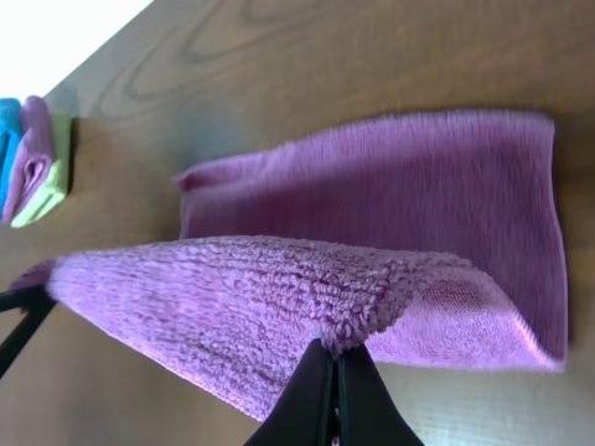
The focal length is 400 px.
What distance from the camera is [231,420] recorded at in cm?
28.2

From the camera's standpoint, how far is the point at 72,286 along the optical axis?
9.38 inches

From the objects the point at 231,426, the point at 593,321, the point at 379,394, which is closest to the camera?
the point at 379,394

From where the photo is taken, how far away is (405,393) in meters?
0.20

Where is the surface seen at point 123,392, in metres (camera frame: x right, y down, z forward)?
(-0.159, 0.155, 0.383)

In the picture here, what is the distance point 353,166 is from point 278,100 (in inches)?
3.86

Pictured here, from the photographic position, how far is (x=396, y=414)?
5.9 cm

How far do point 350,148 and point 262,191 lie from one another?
7.7cm

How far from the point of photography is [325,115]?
266 millimetres

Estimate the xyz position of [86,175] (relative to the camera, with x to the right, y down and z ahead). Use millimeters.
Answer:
(-262, -60, 523)

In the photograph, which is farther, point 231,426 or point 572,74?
point 231,426

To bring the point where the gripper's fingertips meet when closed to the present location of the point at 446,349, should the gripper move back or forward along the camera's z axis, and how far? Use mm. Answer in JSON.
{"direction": "forward", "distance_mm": 87}

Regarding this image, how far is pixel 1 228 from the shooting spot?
724 millimetres

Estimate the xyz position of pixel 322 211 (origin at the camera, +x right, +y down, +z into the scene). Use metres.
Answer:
(0.016, -0.007, 0.249)

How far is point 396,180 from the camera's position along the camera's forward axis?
8.52 inches

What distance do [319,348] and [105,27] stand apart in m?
0.64

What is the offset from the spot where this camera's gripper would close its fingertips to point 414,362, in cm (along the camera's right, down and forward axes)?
(5.0, 3.5, 10.1)

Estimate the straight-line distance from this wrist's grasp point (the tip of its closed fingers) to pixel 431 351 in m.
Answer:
0.11

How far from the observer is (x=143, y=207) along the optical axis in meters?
0.41

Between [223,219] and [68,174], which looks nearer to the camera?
[223,219]

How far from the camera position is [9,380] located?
586 mm

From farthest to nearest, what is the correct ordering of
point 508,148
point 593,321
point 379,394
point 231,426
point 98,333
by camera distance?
point 98,333, point 231,426, point 508,148, point 593,321, point 379,394

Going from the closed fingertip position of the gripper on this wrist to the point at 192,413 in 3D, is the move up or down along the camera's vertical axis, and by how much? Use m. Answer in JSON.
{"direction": "down", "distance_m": 0.109}

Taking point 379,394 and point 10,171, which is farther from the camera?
point 10,171

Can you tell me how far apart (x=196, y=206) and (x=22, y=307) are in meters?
0.13

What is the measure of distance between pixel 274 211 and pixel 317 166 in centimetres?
4.5
